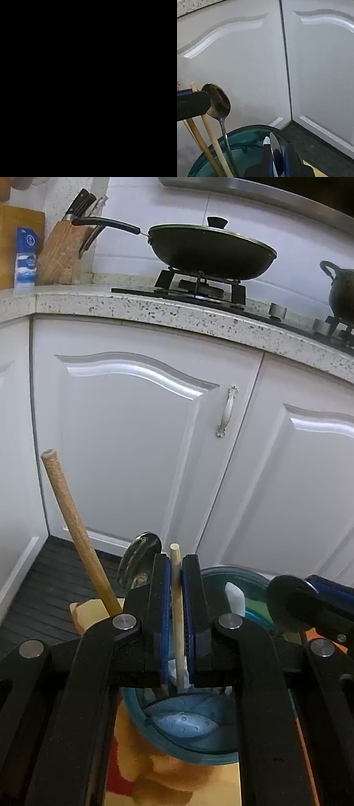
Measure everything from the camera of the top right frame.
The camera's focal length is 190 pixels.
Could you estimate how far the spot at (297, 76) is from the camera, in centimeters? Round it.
78
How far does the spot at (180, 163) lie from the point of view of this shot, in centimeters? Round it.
61
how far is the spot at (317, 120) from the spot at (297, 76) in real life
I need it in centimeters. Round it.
23
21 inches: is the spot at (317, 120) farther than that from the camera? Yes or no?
Yes
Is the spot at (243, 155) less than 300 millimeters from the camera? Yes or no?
Yes
